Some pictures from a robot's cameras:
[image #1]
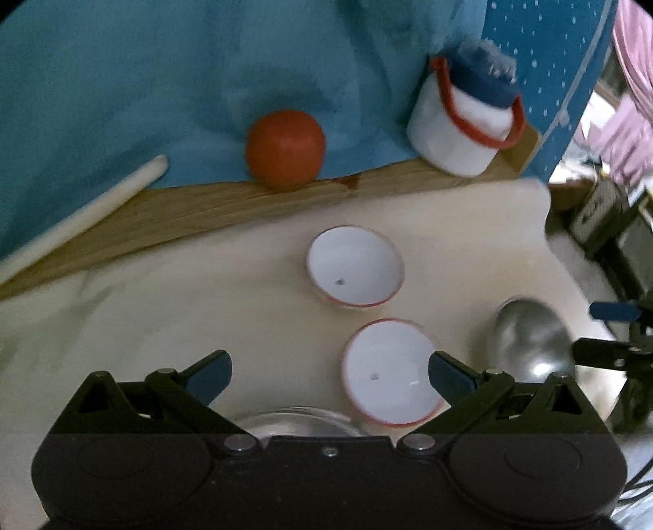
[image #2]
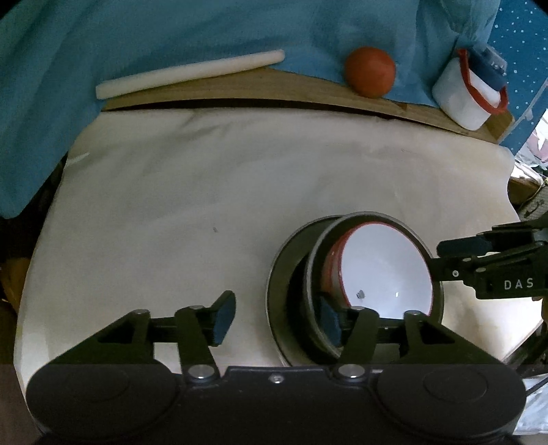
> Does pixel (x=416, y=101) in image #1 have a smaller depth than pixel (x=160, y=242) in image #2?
no
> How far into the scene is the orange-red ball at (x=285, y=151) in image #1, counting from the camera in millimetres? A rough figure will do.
225
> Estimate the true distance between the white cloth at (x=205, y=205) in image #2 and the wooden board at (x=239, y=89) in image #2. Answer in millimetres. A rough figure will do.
132
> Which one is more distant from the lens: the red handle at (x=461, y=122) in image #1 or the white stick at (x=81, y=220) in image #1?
red handle
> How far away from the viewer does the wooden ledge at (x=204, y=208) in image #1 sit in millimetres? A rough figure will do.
237
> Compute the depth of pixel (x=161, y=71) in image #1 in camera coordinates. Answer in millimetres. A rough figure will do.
181
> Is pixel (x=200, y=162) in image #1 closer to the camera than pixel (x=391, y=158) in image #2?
yes
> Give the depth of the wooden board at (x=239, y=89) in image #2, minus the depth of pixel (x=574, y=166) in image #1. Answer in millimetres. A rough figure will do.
-1071
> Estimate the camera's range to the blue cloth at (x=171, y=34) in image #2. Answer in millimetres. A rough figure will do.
200
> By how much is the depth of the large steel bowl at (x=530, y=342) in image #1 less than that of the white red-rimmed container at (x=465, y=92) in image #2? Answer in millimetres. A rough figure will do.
41
